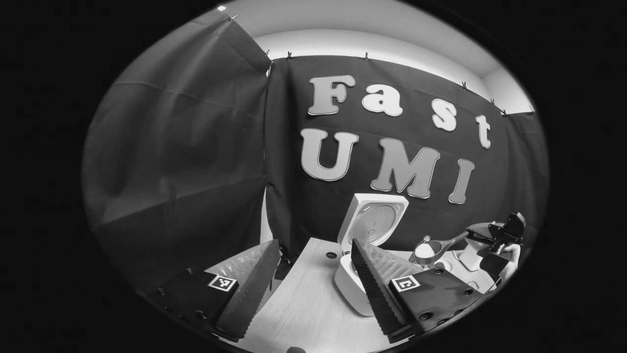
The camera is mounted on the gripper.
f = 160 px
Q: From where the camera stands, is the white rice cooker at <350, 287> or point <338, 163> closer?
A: The white rice cooker at <350, 287>
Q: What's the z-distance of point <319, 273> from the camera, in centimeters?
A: 53.7 cm
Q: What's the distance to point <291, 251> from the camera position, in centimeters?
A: 108.3 cm
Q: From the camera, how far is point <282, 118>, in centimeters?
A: 92.1 cm
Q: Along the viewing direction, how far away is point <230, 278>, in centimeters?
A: 7.2 cm
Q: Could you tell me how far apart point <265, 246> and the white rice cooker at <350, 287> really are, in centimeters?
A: 41.5 cm
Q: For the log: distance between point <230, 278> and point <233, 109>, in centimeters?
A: 79.3 cm
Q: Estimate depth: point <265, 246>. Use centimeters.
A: 12.8 cm
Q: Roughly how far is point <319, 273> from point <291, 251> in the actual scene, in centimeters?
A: 61.3 cm
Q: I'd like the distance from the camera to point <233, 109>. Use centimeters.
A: 62.6 cm
